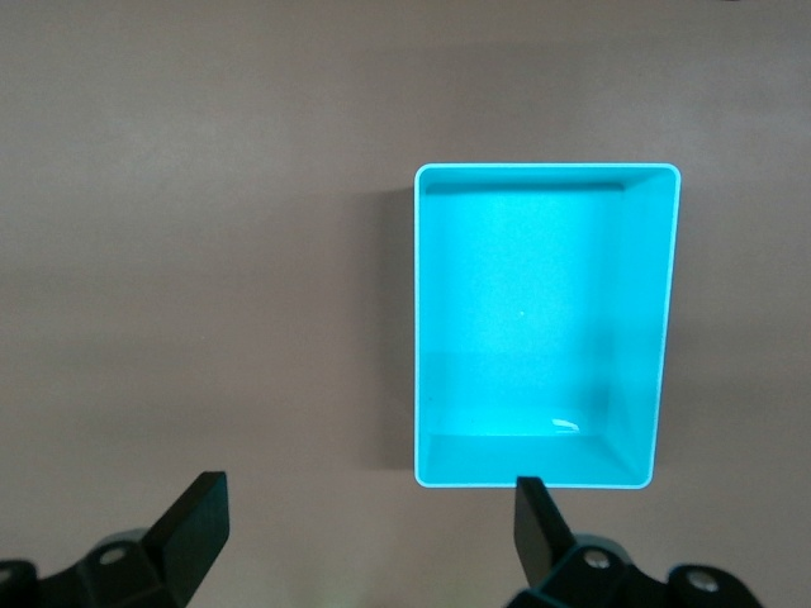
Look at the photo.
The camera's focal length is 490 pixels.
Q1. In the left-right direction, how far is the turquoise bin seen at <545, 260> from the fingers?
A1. 16.7cm to the right

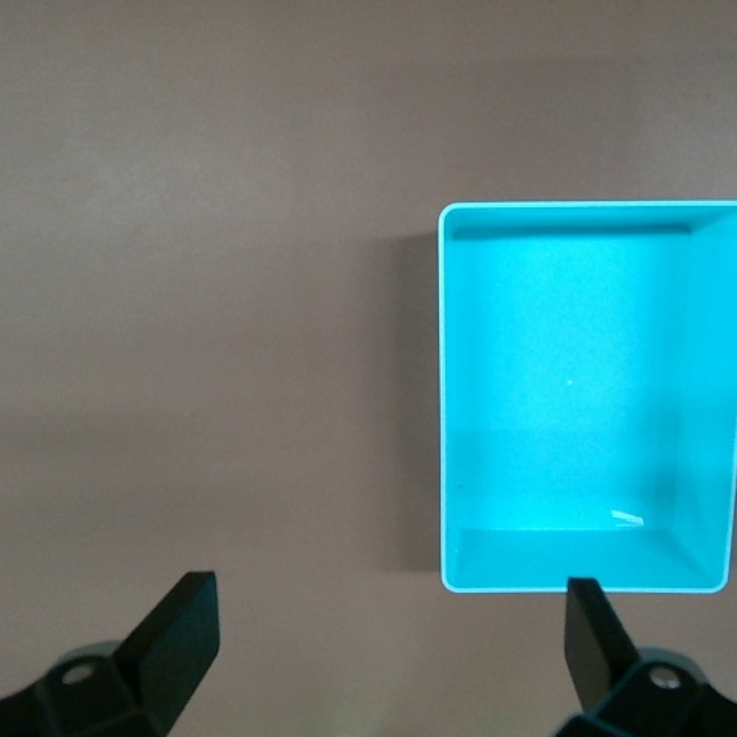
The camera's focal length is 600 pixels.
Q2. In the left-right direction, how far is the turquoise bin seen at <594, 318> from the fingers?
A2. 16.1cm to the right

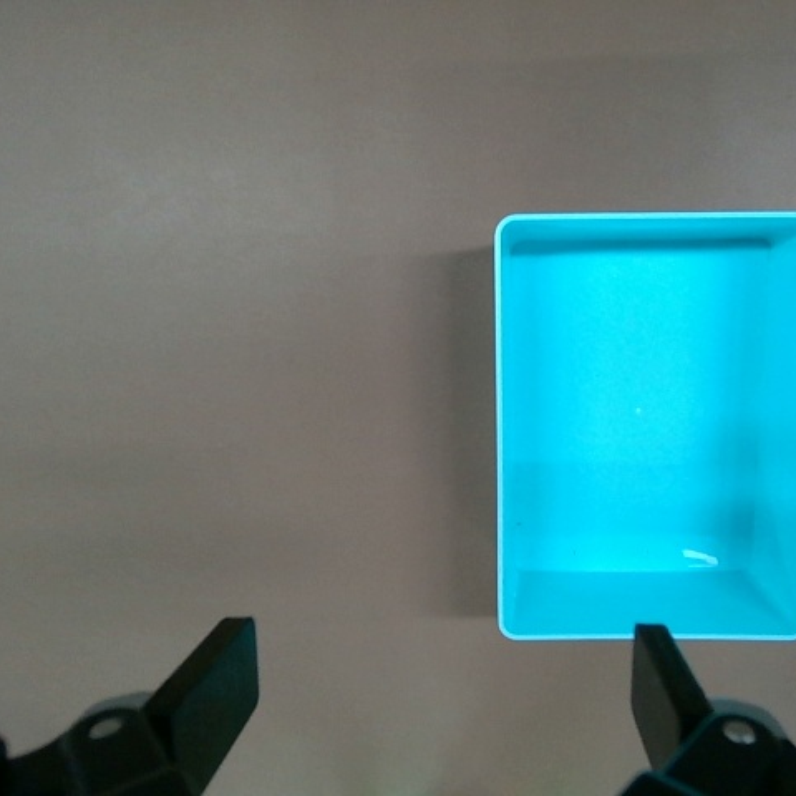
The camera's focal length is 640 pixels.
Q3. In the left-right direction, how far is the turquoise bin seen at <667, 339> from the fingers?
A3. 16.2cm to the right

